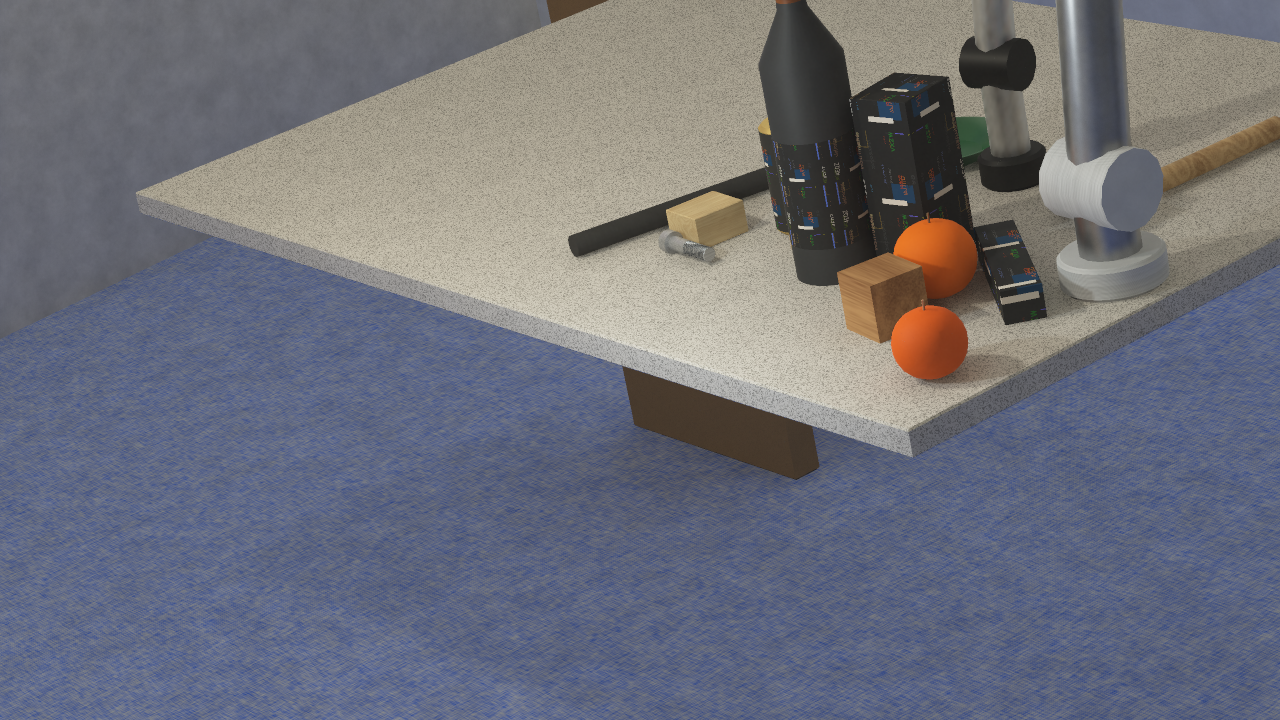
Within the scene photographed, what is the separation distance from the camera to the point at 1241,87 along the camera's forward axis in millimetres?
3787

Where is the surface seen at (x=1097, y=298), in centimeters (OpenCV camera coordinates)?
(44.5, -6.0, 328.6)

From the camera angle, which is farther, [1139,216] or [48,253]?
[48,253]

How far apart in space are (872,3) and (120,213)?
107.04 inches

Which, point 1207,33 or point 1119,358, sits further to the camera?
point 1119,358

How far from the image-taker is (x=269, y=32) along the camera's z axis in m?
6.913

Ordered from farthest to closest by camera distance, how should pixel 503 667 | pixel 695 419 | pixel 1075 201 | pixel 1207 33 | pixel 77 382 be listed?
pixel 77 382
pixel 695 419
pixel 503 667
pixel 1207 33
pixel 1075 201

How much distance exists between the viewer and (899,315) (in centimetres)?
330.2

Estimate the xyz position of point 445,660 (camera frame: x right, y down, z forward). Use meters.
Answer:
(-0.283, 0.436, 4.909)

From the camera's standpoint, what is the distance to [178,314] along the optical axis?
6.492 metres

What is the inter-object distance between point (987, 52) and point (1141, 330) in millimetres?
446

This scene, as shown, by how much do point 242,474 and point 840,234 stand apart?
2438 mm

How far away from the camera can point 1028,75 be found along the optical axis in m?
3.591

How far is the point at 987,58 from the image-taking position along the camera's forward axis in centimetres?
357.3

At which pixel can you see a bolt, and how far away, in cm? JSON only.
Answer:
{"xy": [684, 246], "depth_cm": 360.7}

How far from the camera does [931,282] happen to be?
334.1 cm

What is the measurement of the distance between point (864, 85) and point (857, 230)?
24.76 inches

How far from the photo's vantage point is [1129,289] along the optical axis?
3277 millimetres
